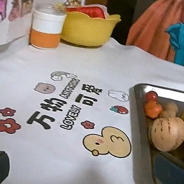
What does the white-and-orange cup at <47, 30> measure across?
A: 7.7 cm
B: 2.8 cm
C: 12.8 cm
D: 4.6 cm
-> A
Distance from camera: which is greater, the yellow bowl at <89, 30> or the white printed cloth at <18, 106>?
A: the white printed cloth
B: the yellow bowl
-> B
